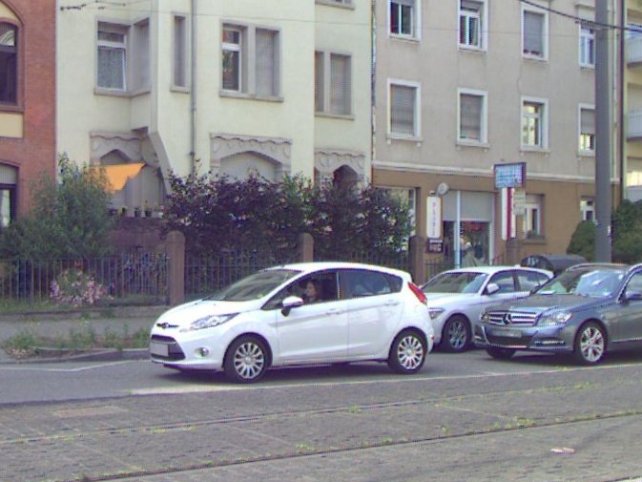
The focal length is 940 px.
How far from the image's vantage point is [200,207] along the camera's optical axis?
2050cm

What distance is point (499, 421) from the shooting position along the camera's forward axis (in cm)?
863

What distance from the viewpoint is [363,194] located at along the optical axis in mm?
23865

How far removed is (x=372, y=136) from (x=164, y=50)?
30.3 feet

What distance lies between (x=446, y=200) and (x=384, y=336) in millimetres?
22090

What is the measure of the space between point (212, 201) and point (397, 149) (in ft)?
40.8

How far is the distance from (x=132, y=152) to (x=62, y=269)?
263 inches

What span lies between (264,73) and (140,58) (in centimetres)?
372

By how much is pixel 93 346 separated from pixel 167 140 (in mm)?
11286

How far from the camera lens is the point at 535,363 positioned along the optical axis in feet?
40.8

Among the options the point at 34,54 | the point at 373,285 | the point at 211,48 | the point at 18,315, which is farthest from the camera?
the point at 211,48

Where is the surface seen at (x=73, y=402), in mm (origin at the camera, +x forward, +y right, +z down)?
(8690, -2343, 1483)

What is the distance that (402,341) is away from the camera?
13.0 metres

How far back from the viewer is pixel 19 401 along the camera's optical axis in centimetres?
865

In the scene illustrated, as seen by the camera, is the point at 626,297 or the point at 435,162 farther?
the point at 435,162

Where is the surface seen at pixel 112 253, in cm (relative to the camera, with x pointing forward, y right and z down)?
(2321, -526, 31)

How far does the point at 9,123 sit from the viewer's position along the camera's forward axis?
23.7m

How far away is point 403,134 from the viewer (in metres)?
32.7

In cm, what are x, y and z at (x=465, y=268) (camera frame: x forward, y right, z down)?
(1888, 264, 50)

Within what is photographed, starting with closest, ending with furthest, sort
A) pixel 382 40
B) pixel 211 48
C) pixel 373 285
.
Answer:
pixel 373 285 < pixel 211 48 < pixel 382 40

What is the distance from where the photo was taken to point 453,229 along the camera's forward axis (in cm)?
3460

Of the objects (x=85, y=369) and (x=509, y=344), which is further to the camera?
(x=509, y=344)

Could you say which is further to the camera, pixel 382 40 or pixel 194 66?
pixel 382 40
